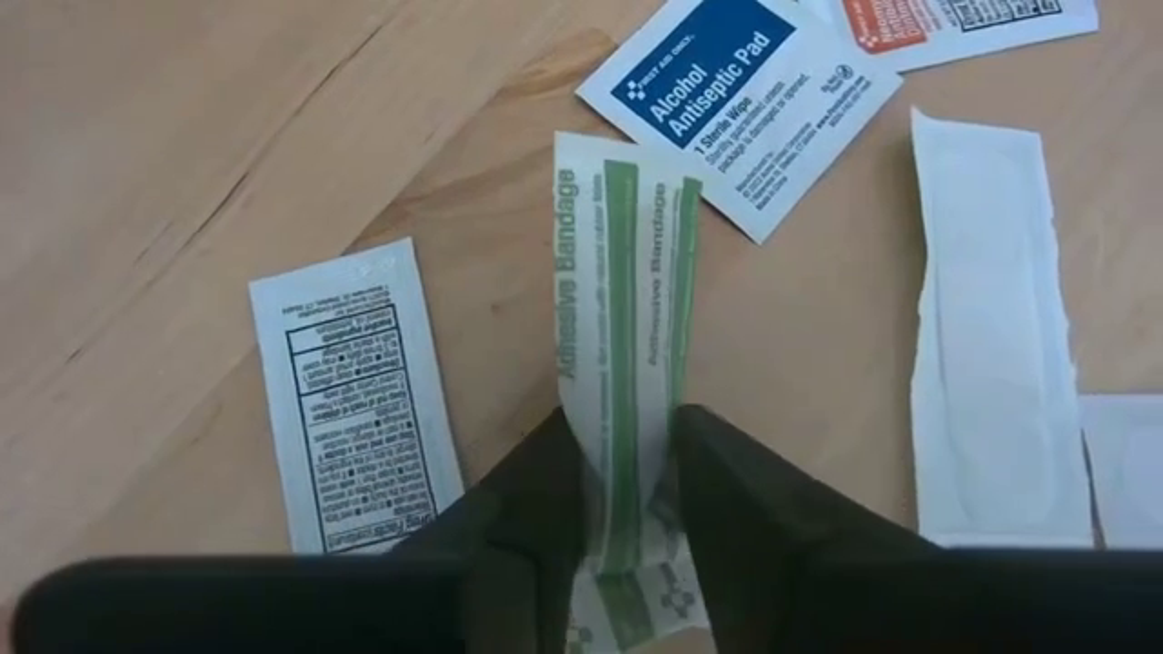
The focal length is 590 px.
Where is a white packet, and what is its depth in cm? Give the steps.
Pixel: (355, 389)
Endpoints: (270, 420), (443, 384)
Apparent span = √((443 - 270)² + (420 - 384)²) = 177 px
Physical span ≈ 3.3 cm
Depth = focal length × physical span / apparent span = 590 × 3.3 / 177 = 11.0 cm
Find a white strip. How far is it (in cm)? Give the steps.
Pixel: (998, 327)
Endpoints: (918, 334), (1066, 324)
Apparent span = √((1066 - 918)² + (334 - 324)²) = 148 px
Physical span ≈ 3.1 cm
Depth = focal length × physical span / apparent span = 590 × 3.1 / 148 = 12.4 cm
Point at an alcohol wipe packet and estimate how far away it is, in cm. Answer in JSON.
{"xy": [736, 99], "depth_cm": 12.3}
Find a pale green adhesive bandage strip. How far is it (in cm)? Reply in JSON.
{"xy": [622, 273], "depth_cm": 9.2}
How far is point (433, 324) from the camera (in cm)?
11.4
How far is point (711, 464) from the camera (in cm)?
8.4
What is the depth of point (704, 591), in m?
0.089
